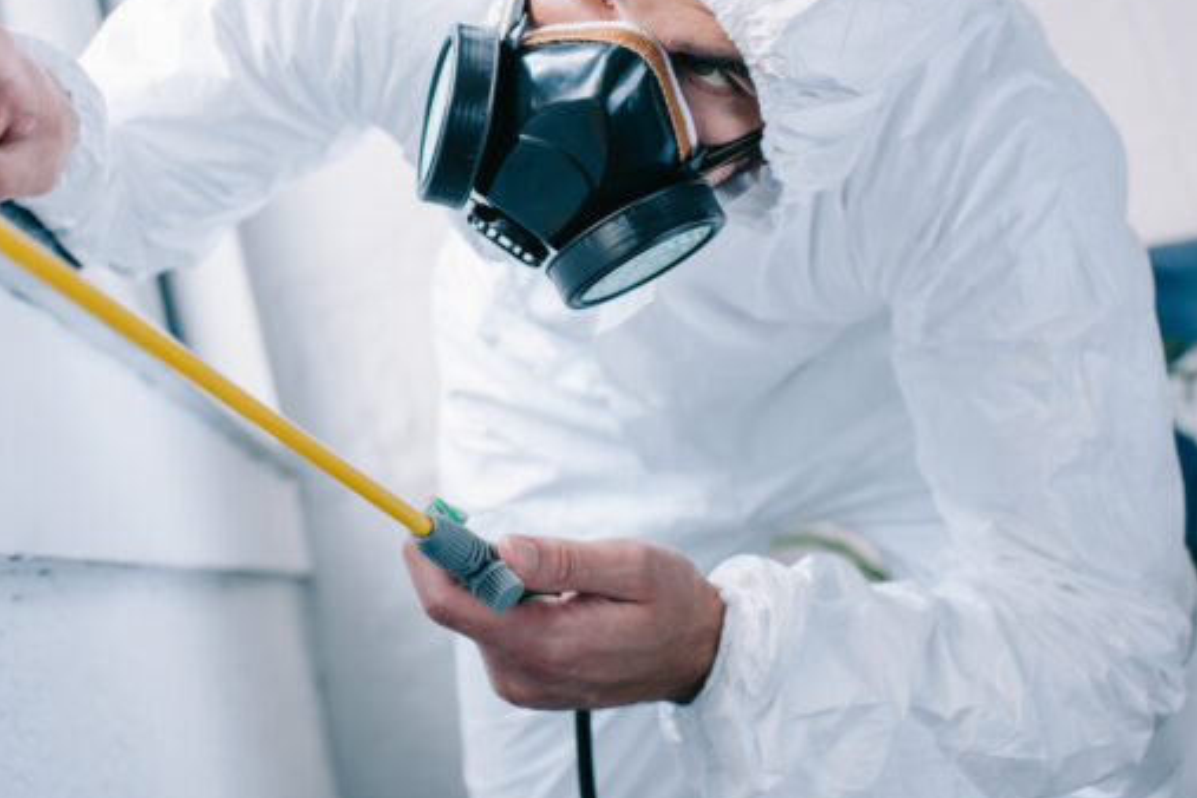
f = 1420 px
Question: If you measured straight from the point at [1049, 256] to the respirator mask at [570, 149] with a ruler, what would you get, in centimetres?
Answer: Estimated: 32.5 centimetres.

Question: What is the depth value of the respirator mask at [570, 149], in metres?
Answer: The depth is 0.780 metres.

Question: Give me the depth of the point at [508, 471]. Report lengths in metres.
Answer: 1.131 metres.

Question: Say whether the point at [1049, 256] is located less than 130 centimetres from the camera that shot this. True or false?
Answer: true

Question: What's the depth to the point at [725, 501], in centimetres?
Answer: Depth: 109.3 centimetres.

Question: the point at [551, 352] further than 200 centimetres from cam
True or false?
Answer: false

